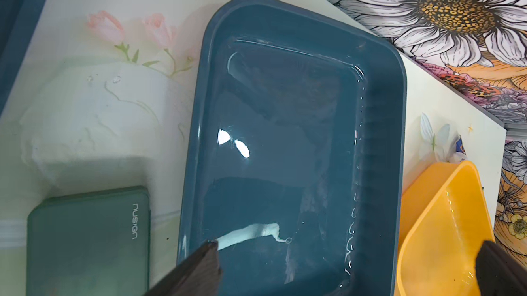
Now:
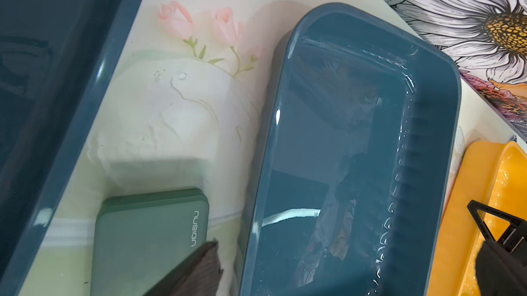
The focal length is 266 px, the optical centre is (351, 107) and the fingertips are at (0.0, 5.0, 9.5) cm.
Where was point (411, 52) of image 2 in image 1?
[357, 44]
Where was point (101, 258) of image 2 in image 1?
[34, 256]
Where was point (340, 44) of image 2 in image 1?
[275, 39]
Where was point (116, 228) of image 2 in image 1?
[47, 225]
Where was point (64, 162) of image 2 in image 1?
out of view
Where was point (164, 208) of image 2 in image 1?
[100, 203]
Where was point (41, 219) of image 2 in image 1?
out of view
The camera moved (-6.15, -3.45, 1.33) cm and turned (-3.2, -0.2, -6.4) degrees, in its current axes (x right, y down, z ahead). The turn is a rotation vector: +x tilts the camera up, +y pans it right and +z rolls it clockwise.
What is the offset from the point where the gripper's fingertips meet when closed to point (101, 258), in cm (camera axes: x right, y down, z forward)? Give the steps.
In image 1: (34, 256)
Lens distortion: small
Without the rotation = (34, 256) rotated by (3.2, 0.2, 6.4) degrees = (31, 202)
Disparity in x = 31 − 101 = -70 px
Pixels from centre = 31 − 351 = -320 px
Depth = (focal length × move right − pixels from centre × move ahead) ÷ disparity = (266 × (-6.15) − (-320) × 1.33) ÷ (-70) = (-1635.9 − (-425.6)) ÷ (-70) = -1210.3 ÷ (-70) = 17.3 cm
Right of the camera ≈ -16.3 cm
Down from the camera ≈ 9.3 cm
Offset = (right, down, depth) − fingertips = (-16.3, 9.3, 17.3) − (0.0, 5.0, 9.5) = (-16.3, 4.3, 7.8) cm
Between the fingers? no
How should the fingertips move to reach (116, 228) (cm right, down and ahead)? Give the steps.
In image 1: (47, 225)
Lens distortion: small
Without the rotation = (47, 225) rotated by (3.2, 0.2, 6.4) degrees = (45, 174)
Disparity in x = 45 − 116 = -71 px
Pixels from centre = 45 − 351 = -306 px
Depth = (focal length × move right − pixels from centre × move ahead) ÷ disparity = (266 × (-6.15) − (-306) × 1.33) ÷ (-71) = (-1635.9 − (-406.98)) ÷ (-71) = -1228.92 ÷ (-71) = 17.3 cm
Right of the camera ≈ -15.3 cm
Down from the camera ≈ 7.4 cm
Offset = (right, down, depth) − fingertips = (-15.3, 7.4, 17.3) − (0.0, 5.0, 9.5) = (-15.3, 2.4, 7.8) cm
Between the fingers? no
